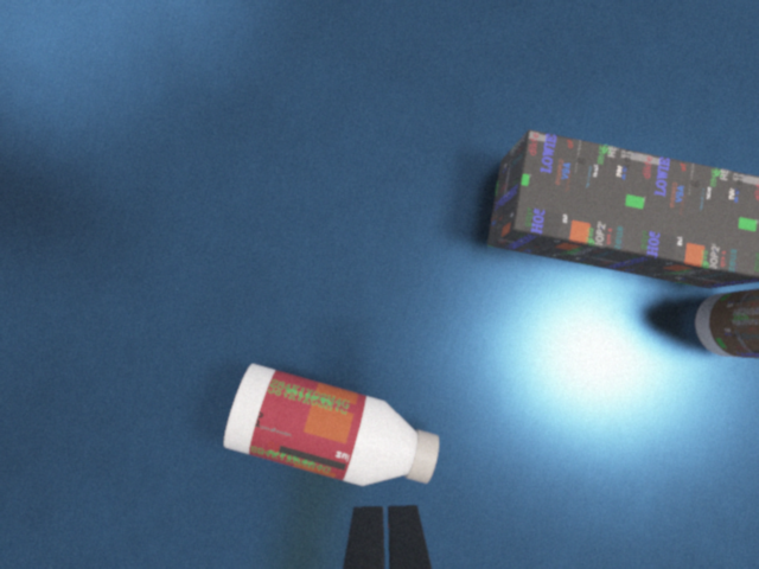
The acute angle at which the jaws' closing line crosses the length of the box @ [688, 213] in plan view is 12°.
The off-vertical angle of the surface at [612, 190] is 90°.
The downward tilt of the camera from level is 83°.
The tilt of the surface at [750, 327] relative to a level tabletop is 90°.
